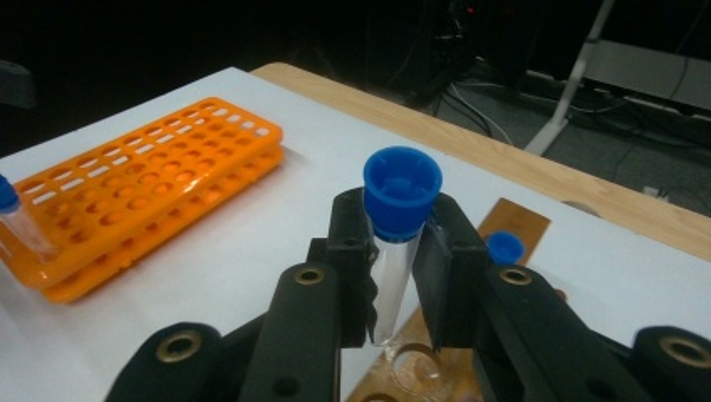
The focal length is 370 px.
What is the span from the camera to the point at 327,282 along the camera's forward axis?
0.225 ft

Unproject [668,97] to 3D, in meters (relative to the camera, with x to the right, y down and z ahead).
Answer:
(1.154, -0.378, 1.332)

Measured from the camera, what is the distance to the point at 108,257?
288 millimetres

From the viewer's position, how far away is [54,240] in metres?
0.266

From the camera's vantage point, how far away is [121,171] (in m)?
0.327

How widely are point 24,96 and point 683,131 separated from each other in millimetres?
2194

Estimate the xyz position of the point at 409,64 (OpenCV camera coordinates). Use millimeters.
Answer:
(243, -597, 1595)

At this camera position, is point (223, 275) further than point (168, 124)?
No

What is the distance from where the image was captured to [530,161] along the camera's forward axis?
0.454 metres

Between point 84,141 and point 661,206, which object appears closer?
point 661,206

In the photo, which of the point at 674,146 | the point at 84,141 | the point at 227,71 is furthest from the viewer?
the point at 674,146

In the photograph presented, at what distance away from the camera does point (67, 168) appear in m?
0.330

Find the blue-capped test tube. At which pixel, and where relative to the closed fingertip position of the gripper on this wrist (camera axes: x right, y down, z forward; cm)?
(391, 252), offset (0.0, 0.5, -2.8)

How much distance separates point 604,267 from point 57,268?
42.8 centimetres

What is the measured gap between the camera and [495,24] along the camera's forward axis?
1.774m

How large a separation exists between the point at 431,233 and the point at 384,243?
0.036 ft

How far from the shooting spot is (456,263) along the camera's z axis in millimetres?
74

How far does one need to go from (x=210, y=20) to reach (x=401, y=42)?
741 millimetres
